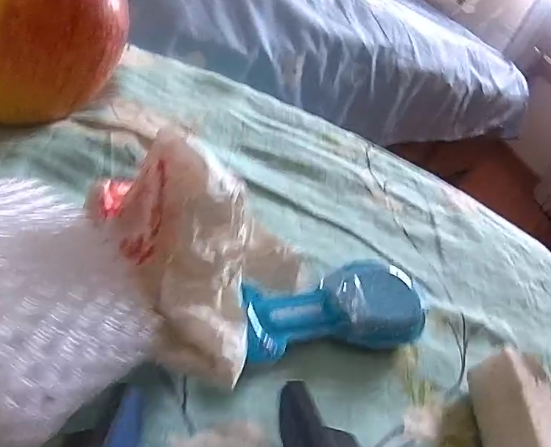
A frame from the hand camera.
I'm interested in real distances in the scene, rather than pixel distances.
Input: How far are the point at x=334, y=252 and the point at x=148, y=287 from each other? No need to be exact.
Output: About 12 cm
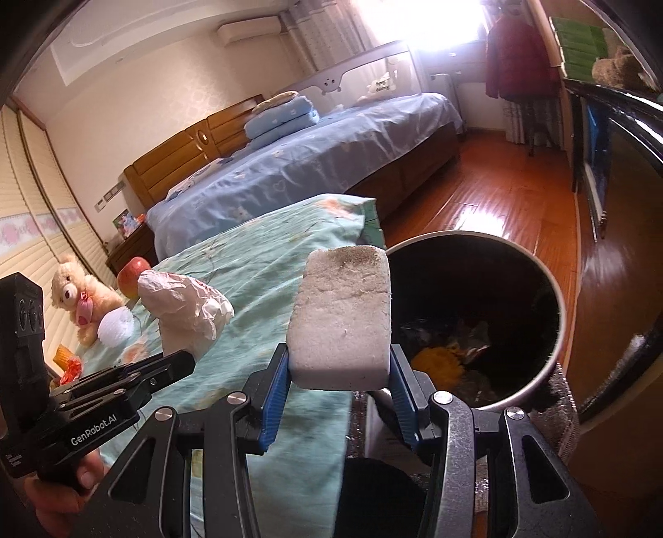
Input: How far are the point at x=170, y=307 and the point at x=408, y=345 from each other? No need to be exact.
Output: About 23 cm
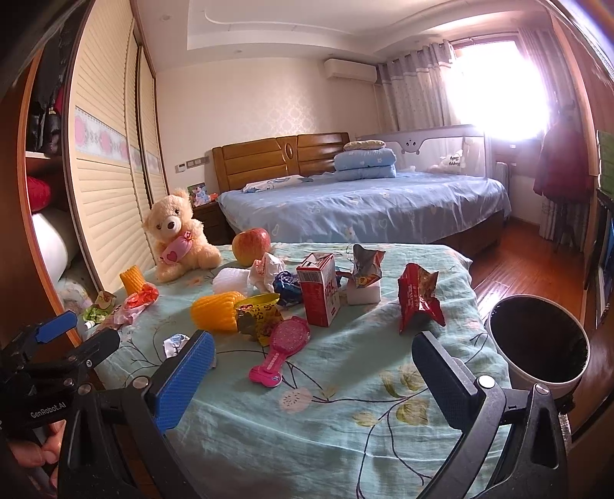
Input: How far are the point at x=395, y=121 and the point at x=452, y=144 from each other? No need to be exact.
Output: About 150 cm
